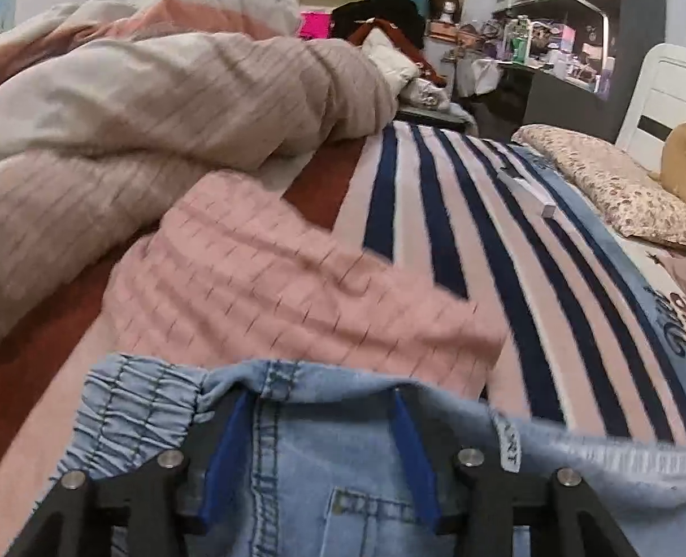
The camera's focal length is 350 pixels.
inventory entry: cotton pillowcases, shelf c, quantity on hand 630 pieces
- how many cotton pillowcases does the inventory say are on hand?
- the inventory lists 630 pieces on hand.
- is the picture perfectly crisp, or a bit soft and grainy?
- it's a bit soft and grainy, especially toward the background.
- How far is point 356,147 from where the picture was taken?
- 62.0 cm
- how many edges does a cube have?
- a cube has 12 edges.
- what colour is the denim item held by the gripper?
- the denim item is light blue.
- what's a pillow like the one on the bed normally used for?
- it's normally used to support your head while you sleep or rest.
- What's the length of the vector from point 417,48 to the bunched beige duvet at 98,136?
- 177.3 cm
